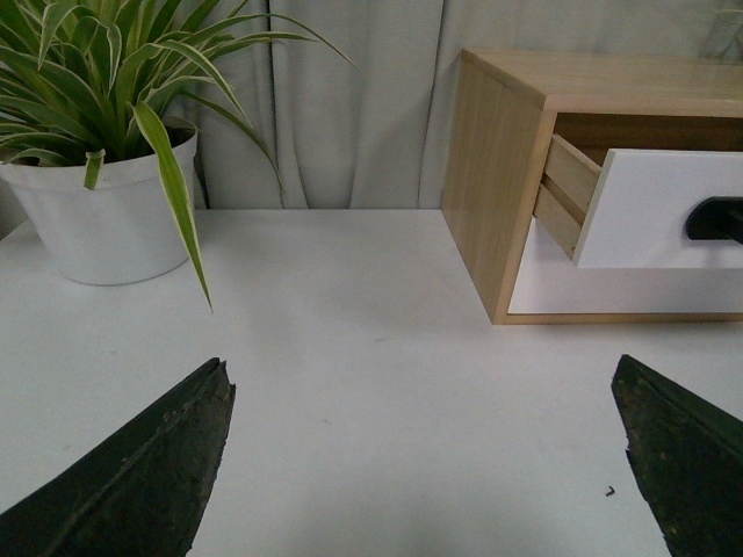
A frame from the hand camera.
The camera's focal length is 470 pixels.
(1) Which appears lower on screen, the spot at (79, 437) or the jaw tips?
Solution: the spot at (79, 437)
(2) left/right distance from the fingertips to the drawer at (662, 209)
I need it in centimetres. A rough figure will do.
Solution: right: 17cm
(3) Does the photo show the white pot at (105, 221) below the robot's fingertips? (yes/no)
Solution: no
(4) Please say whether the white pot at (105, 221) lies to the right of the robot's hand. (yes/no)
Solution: no
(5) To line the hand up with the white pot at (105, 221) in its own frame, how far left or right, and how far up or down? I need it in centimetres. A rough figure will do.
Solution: left: 26cm, down: 9cm
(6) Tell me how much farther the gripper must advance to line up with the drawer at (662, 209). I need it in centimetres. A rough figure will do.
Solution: 19cm
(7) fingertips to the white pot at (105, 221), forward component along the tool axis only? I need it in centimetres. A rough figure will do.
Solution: 32cm
